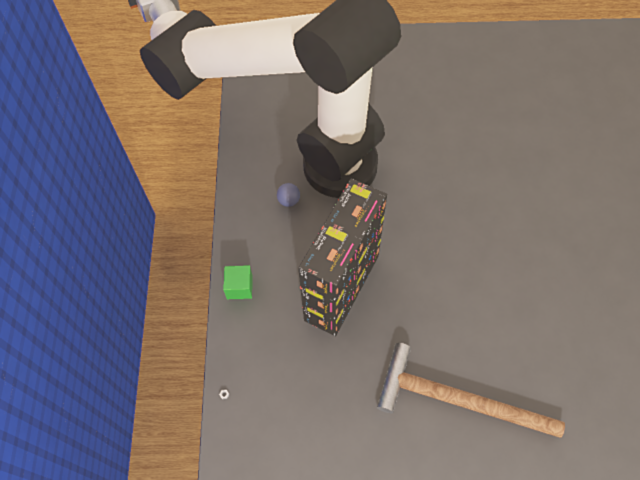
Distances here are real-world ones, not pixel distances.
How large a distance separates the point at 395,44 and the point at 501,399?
0.579 meters

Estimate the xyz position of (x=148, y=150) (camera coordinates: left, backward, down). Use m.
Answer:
(0.586, -2.328, -0.306)

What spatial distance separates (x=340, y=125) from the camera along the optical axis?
3.636ft

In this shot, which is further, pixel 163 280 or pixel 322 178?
pixel 163 280

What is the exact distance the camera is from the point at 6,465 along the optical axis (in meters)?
1.155

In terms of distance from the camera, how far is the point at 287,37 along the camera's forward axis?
100.1cm

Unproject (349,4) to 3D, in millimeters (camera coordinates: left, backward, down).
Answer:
(-41, -946, -327)

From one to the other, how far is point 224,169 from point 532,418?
70.0 centimetres

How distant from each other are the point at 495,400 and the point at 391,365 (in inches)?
6.90

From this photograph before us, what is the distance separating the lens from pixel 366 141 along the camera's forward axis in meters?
1.180

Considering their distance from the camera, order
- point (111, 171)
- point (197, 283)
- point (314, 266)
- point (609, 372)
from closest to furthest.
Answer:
point (314, 266)
point (609, 372)
point (111, 171)
point (197, 283)

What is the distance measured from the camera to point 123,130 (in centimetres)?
236.8

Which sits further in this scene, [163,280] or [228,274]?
[163,280]

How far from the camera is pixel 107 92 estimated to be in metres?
2.444

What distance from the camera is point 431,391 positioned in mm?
1078

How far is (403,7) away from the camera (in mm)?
2606

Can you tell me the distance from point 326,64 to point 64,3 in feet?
6.800
